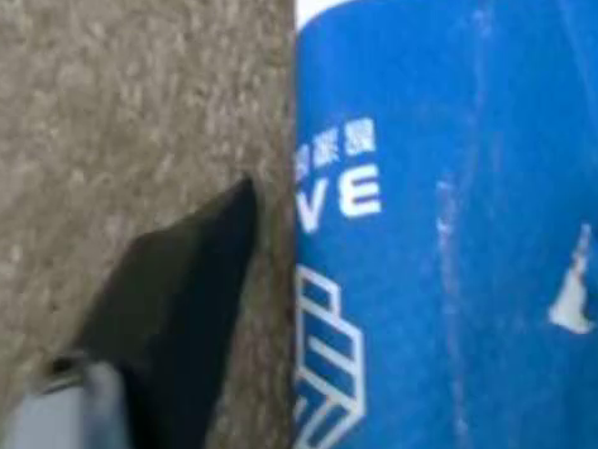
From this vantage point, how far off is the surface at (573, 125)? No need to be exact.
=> 14 centimeters from the camera.
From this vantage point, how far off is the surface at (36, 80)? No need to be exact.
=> 15 centimeters from the camera.
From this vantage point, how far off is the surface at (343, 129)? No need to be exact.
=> 14 centimeters from the camera.
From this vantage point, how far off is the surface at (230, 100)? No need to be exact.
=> 15 centimeters from the camera.
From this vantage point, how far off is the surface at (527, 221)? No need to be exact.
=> 13 centimeters from the camera.
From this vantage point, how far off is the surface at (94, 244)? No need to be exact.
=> 14 centimeters from the camera.
